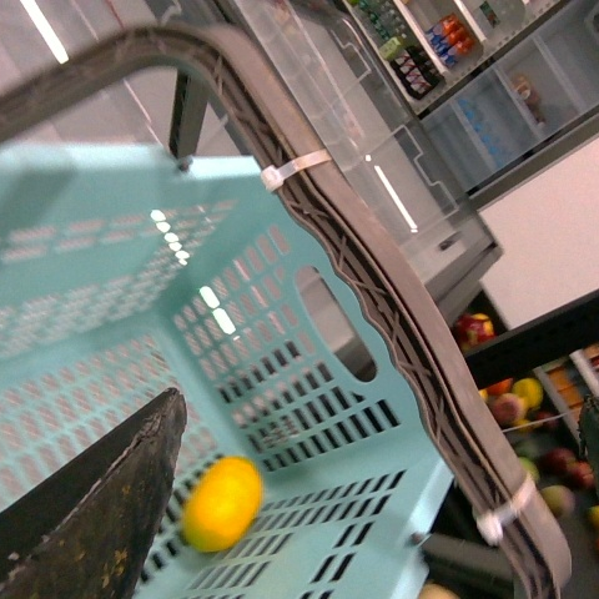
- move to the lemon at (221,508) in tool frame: left 9.8cm / down 25.6cm / forward 17.3cm
